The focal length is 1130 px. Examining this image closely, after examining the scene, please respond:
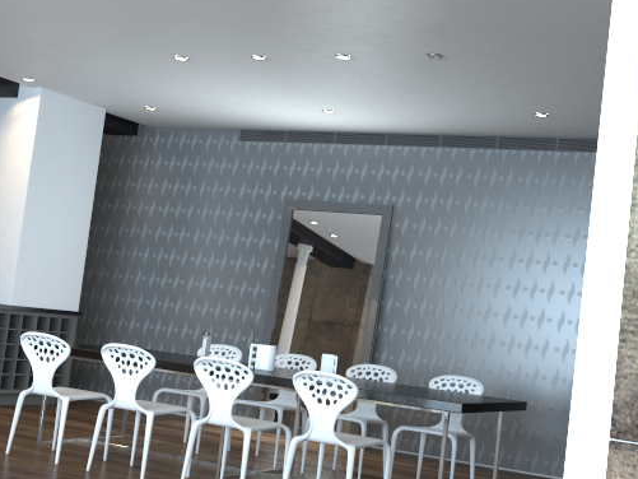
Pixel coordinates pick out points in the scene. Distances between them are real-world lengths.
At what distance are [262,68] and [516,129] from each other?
8.30ft

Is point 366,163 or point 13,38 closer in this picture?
point 13,38

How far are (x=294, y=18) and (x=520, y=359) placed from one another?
4.26m

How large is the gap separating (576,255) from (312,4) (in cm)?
417

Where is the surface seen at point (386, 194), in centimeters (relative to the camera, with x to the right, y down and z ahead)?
(65, -44, 1086)

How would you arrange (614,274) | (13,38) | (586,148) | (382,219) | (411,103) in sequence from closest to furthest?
(614,274)
(13,38)
(411,103)
(586,148)
(382,219)

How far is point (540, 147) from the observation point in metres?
10.2

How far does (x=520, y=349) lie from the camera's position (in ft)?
32.9

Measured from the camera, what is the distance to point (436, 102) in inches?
363

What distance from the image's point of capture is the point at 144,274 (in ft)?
39.9

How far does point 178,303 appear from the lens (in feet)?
39.0

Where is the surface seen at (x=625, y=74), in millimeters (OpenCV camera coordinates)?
(673, -362, 2445)

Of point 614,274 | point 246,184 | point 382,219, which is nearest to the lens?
point 614,274

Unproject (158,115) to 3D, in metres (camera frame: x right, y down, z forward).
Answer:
(-1.63, -1.26, 11.51)

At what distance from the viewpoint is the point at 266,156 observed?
11573mm

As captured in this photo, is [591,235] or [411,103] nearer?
[591,235]

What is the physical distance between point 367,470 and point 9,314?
12.7ft

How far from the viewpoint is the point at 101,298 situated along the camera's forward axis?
1239 centimetres

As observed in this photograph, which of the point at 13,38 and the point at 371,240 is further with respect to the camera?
the point at 371,240

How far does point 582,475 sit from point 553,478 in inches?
303

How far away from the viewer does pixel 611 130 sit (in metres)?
2.45

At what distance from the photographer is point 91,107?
37.2 ft

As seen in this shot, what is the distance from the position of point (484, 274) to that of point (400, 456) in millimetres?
1806
